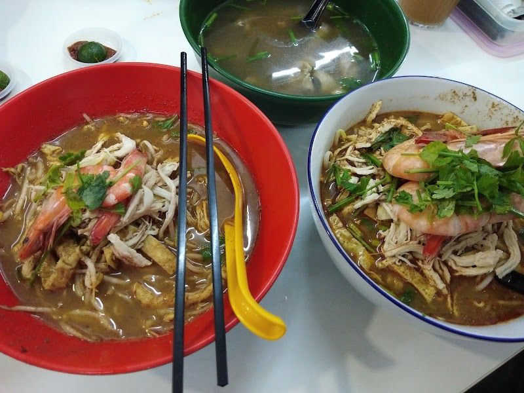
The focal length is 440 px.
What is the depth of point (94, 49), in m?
0.452
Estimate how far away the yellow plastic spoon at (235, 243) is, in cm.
26.1
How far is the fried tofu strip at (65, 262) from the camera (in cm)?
29.2
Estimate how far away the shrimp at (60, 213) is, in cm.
29.1
